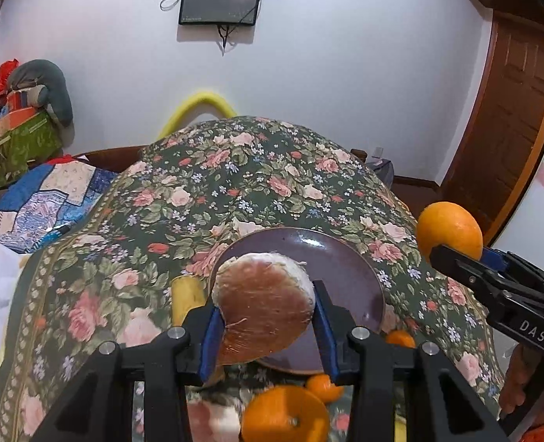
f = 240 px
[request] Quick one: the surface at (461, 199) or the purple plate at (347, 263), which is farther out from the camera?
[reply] surface at (461, 199)
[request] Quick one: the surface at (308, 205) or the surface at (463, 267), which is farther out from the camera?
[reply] surface at (308, 205)
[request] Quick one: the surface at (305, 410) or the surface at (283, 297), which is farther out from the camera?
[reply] surface at (305, 410)
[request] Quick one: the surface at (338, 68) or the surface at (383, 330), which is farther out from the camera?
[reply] surface at (338, 68)
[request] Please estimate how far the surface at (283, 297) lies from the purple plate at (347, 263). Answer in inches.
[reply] 8.5
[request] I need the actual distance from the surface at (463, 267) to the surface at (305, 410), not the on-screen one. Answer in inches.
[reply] 5.6
